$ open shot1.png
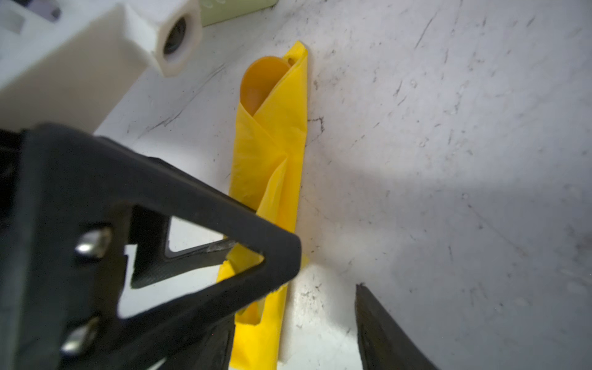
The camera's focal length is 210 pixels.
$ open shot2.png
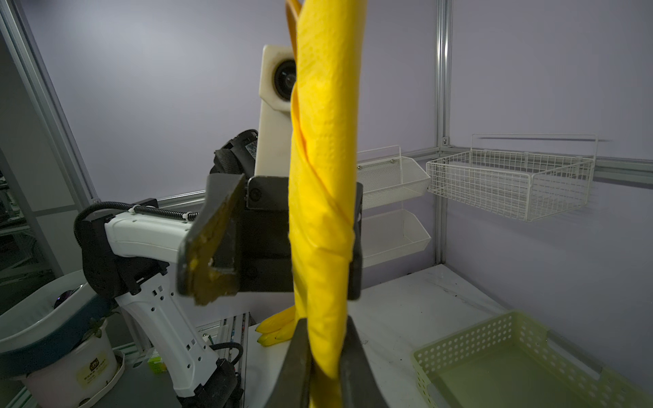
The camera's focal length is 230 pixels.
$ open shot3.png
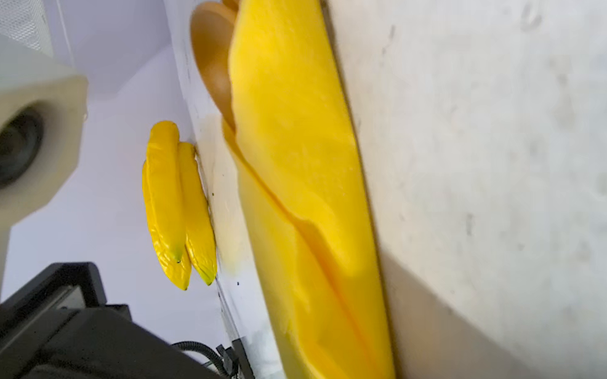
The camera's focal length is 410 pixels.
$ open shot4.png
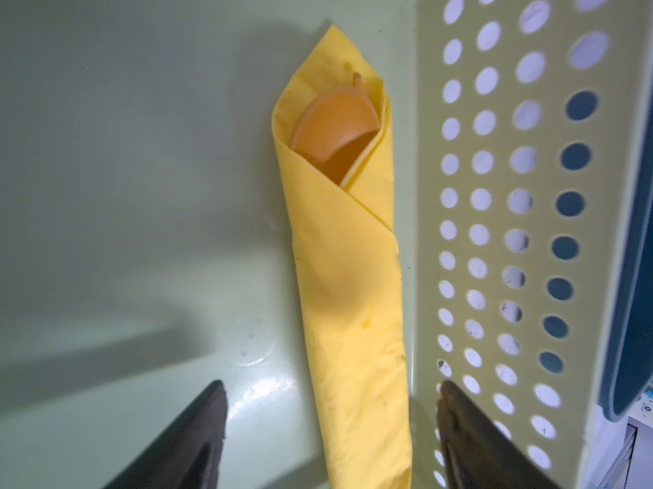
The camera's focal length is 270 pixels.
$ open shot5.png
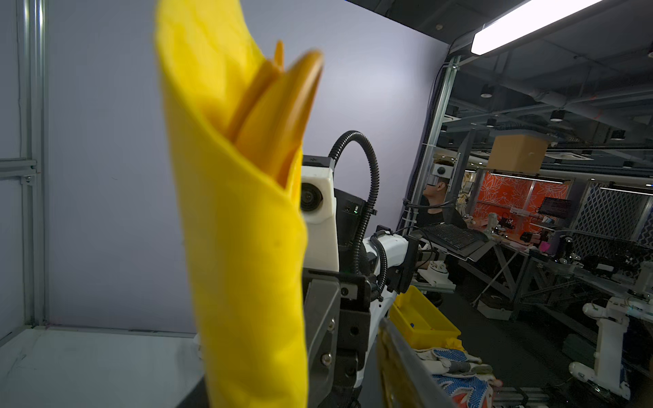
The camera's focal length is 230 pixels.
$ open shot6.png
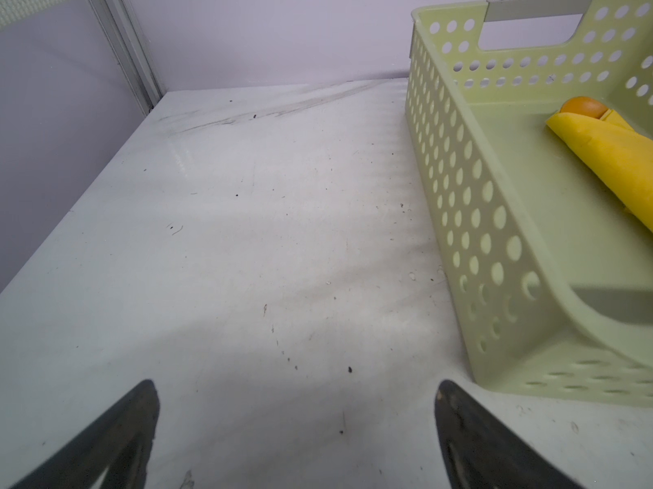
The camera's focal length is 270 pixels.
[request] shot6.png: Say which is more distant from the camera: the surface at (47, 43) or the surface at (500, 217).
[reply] the surface at (47, 43)
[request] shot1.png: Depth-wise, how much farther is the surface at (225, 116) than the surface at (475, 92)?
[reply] 7.8 cm
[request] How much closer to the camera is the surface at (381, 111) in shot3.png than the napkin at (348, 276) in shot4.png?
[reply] 2.2 cm
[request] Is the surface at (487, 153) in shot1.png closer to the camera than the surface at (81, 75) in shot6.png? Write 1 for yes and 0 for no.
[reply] 1
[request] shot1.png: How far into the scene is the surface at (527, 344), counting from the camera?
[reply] 8.6 cm
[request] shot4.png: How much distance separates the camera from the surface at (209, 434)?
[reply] 8.3 cm
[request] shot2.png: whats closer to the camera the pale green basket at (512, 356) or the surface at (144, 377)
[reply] the pale green basket at (512, 356)
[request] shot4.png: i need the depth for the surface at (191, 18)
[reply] 8.5 cm
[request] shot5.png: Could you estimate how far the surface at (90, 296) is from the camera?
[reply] 64.5 cm
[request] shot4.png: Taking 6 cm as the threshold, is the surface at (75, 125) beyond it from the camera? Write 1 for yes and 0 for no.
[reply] 1
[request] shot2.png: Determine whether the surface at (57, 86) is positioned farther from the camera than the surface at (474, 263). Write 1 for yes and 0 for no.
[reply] 0
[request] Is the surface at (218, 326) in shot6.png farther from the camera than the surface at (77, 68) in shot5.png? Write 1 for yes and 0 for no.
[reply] 0
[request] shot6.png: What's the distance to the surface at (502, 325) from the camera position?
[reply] 11.5 cm
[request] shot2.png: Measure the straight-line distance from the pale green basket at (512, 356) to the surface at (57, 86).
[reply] 116.1 cm
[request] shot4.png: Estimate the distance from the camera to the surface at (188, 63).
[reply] 8.7 cm
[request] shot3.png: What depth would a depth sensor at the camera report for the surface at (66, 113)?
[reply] 10.3 cm
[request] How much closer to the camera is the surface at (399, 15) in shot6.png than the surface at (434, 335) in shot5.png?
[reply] 43.0 cm
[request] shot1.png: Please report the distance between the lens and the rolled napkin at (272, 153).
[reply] 13.3 cm
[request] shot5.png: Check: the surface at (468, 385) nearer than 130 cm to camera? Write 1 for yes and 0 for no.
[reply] 1
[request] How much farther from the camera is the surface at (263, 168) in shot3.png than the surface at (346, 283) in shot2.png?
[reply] 3.8 cm
